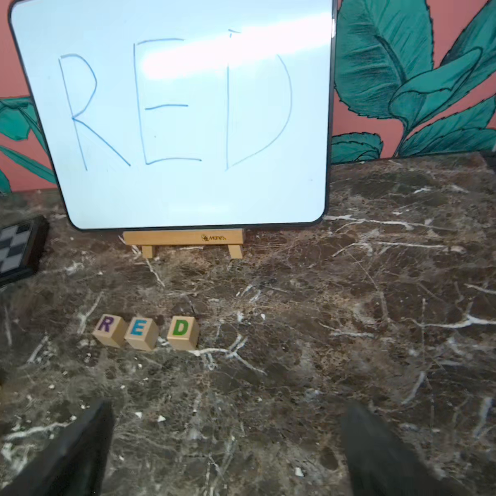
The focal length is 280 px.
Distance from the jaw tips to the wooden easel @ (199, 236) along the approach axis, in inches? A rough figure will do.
13 inches
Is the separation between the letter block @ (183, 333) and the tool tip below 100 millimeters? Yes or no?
No
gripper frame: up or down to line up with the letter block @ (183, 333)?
Down
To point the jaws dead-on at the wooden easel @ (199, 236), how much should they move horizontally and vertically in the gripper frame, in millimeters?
Left 42 millimeters, down 78 millimeters
